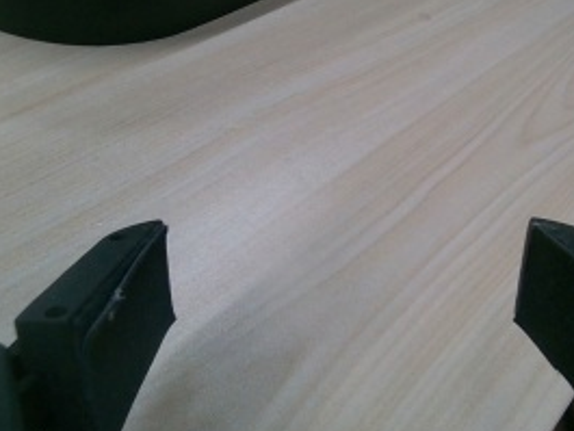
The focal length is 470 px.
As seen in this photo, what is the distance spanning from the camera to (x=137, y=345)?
8.1cm

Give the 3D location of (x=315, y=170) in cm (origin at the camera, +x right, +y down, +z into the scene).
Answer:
(1.1, -1.7, 17.6)

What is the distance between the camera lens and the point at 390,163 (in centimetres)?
18.5

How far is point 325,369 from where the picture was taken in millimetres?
142

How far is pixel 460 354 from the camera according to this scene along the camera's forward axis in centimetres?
15.3

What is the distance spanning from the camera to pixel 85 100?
170 millimetres

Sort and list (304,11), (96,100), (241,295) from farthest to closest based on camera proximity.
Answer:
1. (304,11)
2. (96,100)
3. (241,295)

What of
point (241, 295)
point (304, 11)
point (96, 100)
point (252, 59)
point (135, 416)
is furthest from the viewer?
point (304, 11)

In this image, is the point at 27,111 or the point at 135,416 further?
the point at 27,111

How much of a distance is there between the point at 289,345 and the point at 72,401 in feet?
0.277

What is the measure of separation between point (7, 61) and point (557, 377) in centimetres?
22.2

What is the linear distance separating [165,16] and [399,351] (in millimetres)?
150

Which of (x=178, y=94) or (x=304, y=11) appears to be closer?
(x=178, y=94)

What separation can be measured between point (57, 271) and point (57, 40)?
9.1 centimetres

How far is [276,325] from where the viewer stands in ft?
0.478

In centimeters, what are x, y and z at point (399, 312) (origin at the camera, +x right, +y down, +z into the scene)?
(3.8, 3.2, 15.6)

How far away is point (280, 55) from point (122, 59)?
0.064 metres

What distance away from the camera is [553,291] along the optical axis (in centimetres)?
8.4

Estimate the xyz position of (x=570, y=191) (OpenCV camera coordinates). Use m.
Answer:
(0.122, -0.010, 0.198)

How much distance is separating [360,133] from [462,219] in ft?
0.172

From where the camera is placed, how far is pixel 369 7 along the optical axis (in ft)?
0.748

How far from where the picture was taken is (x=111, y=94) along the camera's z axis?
0.174 metres
